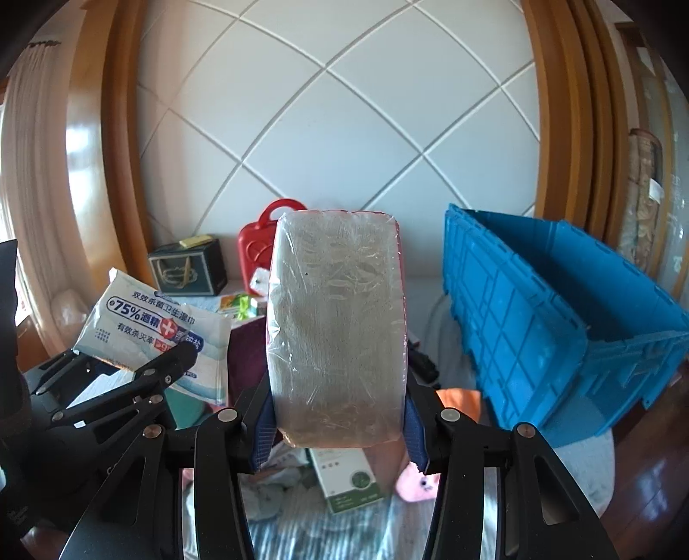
If an editor dragged the two together until they overlapped, respecting occlusion by depth, which of the pink tissue pack or the pink plush would stay fully visible? The pink tissue pack.
Suppose the photo is turned upside down. Does the pink plush end up nearer the bottom than the pink tissue pack? No.
If this photo were rotated a quarter turn anticlockwise, which part would the blue plastic crate seen at (560, 328) end up in, top or bottom? Top.
